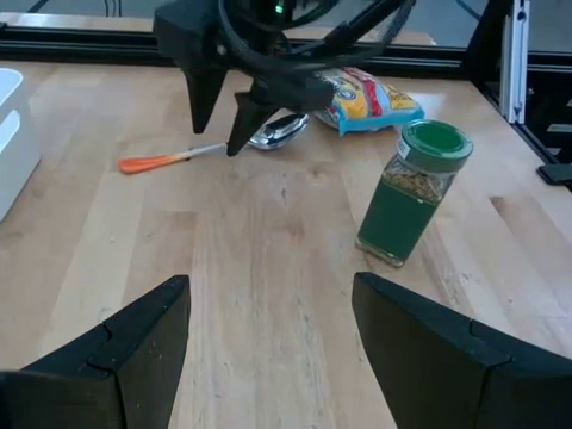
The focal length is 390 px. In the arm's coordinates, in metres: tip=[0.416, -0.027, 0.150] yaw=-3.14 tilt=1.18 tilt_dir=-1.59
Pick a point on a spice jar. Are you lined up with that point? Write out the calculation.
Spice jar: at (435, 147)
Where the gripper would land if it went straight down: below the image
Gap right in the image ≈ 0.121 m
Gap up in the image ≈ 0.144 m
Image right, in the arm's axes = (cos(yaw), sin(yaw)) = (cos(-3.14), sin(-3.14)) = (-1.000, -0.002)
Image up, in the arm's axes = (-sin(yaw), cos(yaw)) = (0.002, -1.000)
Move = gap right * image right + gap up * image up = 0.121 * (-1.000, -0.002) + 0.144 * (0.002, -1.000) = (-0.121, -0.144) m
Target = tip + move = (0.416, -0.027) + (-0.121, -0.144) = (0.295, -0.171) m
Distance to move = sqrt((-0.121)^2 + (-0.144)^2) = 0.188 m
Lined up (within 0.02 m)? 0.188 >= 0.02, so no
